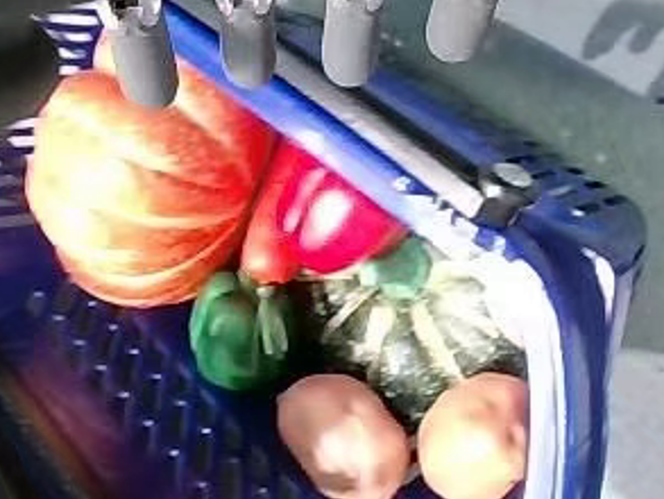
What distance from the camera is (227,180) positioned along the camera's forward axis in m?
0.490

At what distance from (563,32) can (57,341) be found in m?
0.473

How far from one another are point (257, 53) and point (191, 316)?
17.27 inches

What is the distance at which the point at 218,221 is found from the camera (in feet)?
1.649

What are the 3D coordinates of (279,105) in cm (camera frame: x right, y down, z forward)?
(-2.1, -5.7, 28.8)

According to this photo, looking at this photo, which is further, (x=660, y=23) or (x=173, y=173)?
(x=660, y=23)

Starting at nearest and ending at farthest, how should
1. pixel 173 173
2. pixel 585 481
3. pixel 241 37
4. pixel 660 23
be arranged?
pixel 241 37, pixel 585 481, pixel 173 173, pixel 660 23

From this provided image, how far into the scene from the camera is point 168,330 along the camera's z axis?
576 millimetres

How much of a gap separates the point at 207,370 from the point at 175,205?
0.466ft

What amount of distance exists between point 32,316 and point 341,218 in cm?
25.8

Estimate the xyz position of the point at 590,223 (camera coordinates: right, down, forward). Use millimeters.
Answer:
(92, -9, 271)

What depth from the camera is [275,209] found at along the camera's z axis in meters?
0.510

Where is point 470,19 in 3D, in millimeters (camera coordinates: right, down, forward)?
(32, -54, 173)

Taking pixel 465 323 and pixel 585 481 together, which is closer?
pixel 585 481

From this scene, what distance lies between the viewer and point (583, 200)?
0.276 m

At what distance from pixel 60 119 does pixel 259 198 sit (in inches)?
5.72

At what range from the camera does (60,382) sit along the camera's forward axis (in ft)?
1.665

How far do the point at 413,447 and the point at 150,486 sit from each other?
17.7cm

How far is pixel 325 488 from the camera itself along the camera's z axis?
0.502 m

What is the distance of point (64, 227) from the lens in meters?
0.469

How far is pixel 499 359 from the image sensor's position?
47.5cm

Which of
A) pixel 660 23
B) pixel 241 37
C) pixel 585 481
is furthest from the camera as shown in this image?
pixel 660 23
